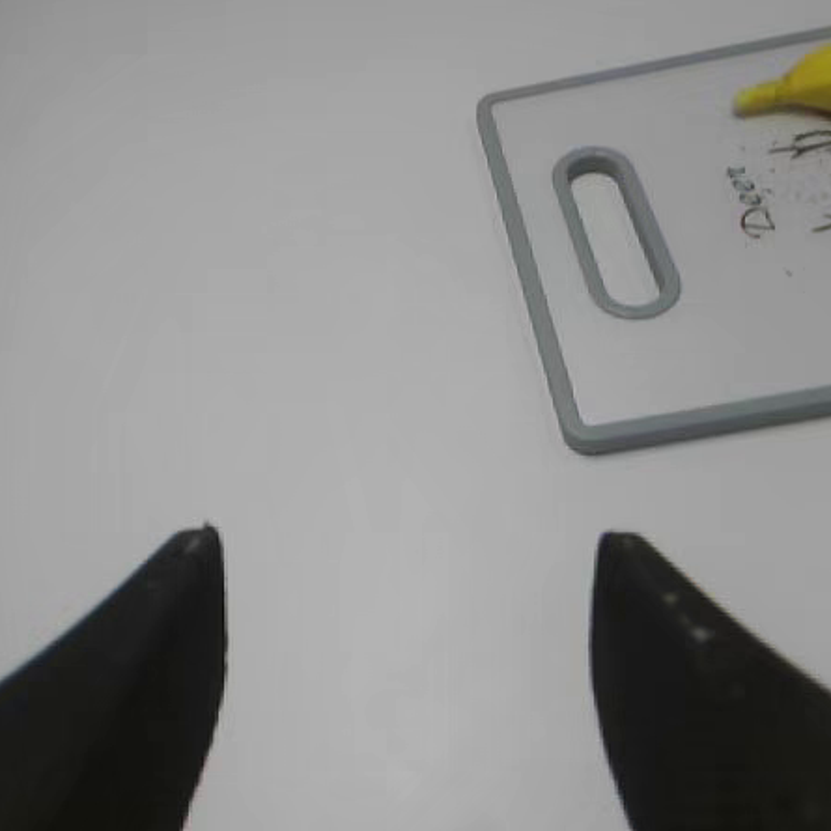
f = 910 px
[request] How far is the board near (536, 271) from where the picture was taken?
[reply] 16.7 inches
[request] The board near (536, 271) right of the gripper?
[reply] Yep
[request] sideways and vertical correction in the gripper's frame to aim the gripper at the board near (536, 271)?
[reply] 2.5 inches right and 1.6 inches down
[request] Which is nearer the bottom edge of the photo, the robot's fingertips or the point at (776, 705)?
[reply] The point at (776, 705)
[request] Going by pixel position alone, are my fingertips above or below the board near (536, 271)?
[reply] Below
